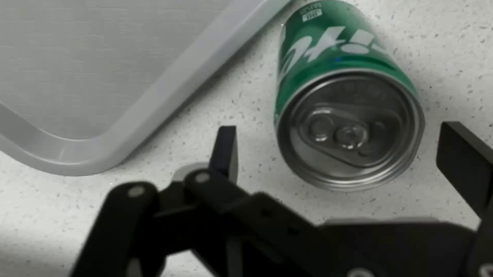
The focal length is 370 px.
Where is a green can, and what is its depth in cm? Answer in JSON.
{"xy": [331, 50], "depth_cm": 14.3}
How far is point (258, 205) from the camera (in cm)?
9.2
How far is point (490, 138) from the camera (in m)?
0.259
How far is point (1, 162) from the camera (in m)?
0.277
